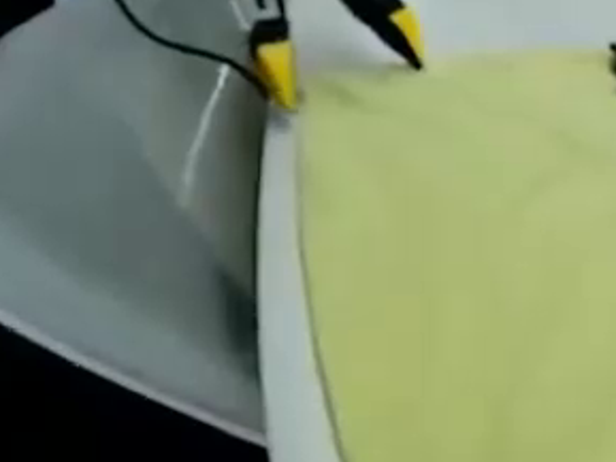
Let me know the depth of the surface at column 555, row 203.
Maybe 0.180 m.

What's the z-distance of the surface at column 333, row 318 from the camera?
0.170 m from the camera.

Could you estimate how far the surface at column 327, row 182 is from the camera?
0.236 m, roughly.

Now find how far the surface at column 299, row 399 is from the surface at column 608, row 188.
Somewhere around 0.168 m.

